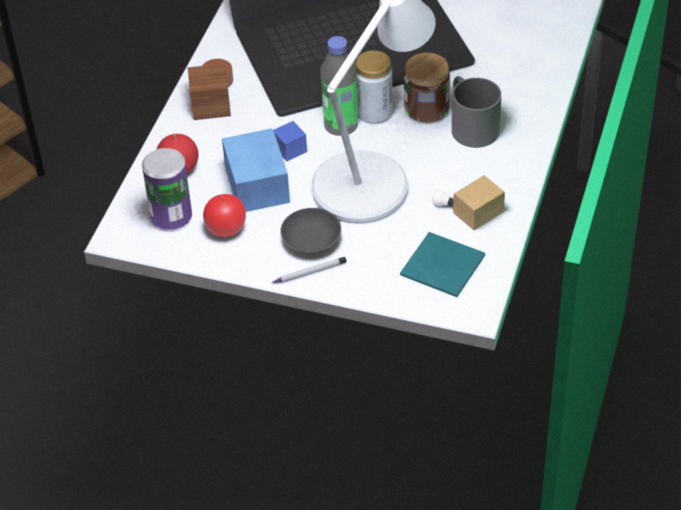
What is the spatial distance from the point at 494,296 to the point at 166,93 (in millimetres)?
1822

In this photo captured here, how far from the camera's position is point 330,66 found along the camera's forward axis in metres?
2.631

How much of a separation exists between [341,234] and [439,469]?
0.902m

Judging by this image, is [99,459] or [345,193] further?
[99,459]

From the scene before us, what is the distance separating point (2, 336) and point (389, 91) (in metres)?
1.286

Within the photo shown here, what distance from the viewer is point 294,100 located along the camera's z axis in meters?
2.771

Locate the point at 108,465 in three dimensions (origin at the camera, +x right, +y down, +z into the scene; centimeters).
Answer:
(-46.9, 42.6, 336.2)

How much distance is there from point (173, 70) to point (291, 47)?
4.453 ft

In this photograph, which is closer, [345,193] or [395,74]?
[345,193]

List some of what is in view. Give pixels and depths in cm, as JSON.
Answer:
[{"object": "jar", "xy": [426, 87], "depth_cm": 268.2}]

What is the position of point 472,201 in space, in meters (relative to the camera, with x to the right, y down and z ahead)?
(0.202, -0.082, 2.551)

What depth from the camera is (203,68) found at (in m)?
2.757

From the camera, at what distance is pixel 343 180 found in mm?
2632

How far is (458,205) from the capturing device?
257.1 centimetres

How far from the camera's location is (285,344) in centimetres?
355.9

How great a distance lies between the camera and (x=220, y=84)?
2.728m

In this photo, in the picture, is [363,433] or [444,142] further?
[363,433]

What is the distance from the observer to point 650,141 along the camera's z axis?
394.1cm
